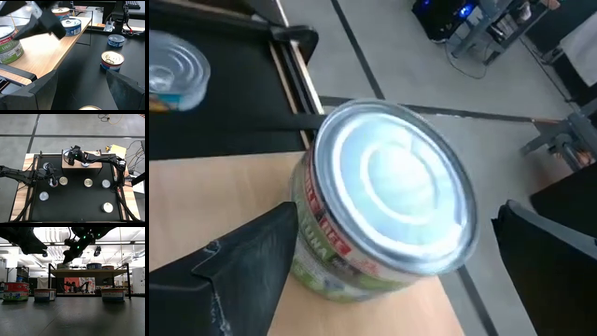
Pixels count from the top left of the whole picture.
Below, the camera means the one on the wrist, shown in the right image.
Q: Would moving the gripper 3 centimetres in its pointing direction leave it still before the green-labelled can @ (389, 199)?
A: no
